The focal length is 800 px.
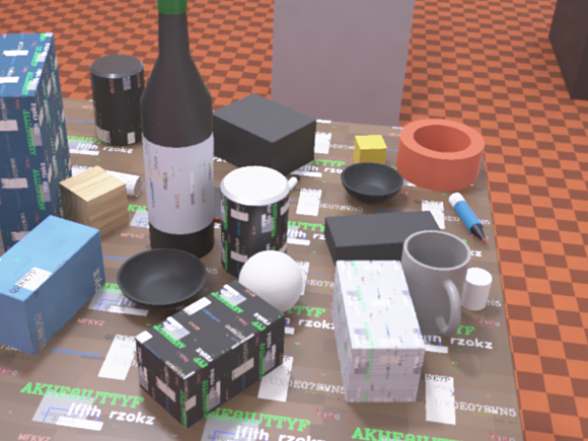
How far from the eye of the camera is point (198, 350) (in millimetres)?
707

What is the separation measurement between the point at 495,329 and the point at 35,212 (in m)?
0.51

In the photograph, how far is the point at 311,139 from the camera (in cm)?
108.7

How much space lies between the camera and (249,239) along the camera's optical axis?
0.85 metres

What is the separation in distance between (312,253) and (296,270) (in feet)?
0.38

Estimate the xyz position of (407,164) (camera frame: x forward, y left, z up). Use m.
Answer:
(1.069, -0.148, 0.073)

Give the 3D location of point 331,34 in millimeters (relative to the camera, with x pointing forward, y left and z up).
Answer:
(2353, -107, 539)

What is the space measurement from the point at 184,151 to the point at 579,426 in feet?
3.60

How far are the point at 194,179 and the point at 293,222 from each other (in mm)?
176

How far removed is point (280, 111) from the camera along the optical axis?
1093mm

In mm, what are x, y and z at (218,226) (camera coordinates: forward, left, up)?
(974, 92, -7)

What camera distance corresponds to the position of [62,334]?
31.77 inches

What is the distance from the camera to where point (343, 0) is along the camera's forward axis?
7.520 feet

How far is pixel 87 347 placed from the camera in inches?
31.23

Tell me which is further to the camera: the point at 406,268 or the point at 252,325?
the point at 406,268

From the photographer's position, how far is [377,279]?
2.604 ft

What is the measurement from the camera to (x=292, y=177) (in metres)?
1.06

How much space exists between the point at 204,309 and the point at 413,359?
0.20 m

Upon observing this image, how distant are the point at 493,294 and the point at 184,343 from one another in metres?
0.36
